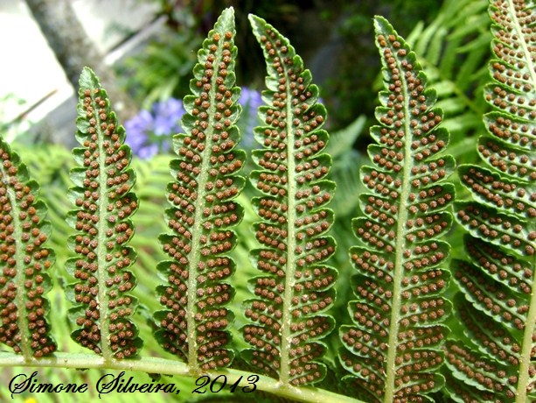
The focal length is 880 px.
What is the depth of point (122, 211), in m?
0.153
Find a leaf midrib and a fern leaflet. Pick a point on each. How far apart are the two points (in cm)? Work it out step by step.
Leaf midrib: at (399, 249), depth ~ 15.2 cm
Fern leaflet: at (290, 222), depth ~ 15.3 cm
Offset in the image plane ~ 1.9 cm
Depth offset = 15.3 - 15.2 = 0.1 cm
Distance = sqrt(offset in the image plane**2 + depth offset**2) = sqrt(1.9**2 + 0.1**2) = 1.9 cm
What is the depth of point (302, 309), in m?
0.154
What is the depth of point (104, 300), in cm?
15.3
